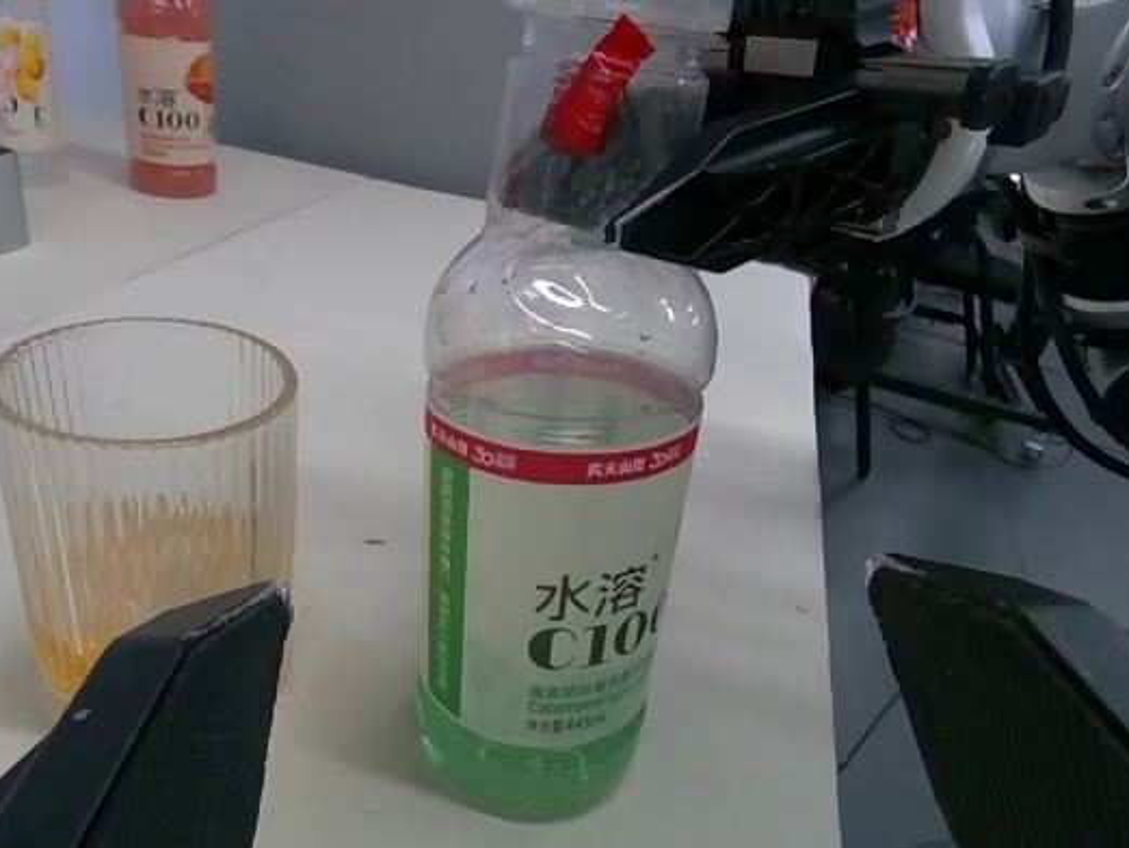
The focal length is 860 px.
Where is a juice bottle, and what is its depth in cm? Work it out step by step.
Position in the image: (167, 63)
Endpoints: (124, 100), (213, 97)
Size in the image = √((213 - 124)² + (100 - 97)²) = 89 px
Physical size ≈ 6.1 cm
Depth = focal length × physical size / size in the image = 860 × 6.1 / 89 = 58.9 cm
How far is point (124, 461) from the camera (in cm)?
17.5
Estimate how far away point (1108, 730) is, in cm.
6.3
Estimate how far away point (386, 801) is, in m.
0.217
